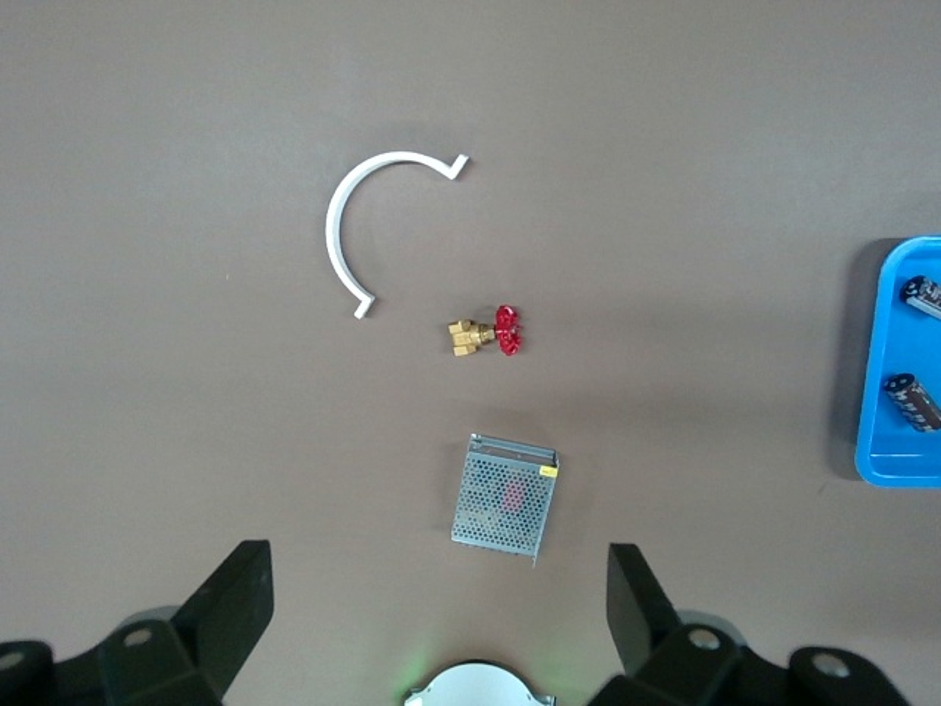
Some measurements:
Depth to the red valve at x=507, y=327, please. Round it. -> 58 centimeters
Is the gripper more to the left than the red valve at x=507, y=327 is? (yes/no) -> yes
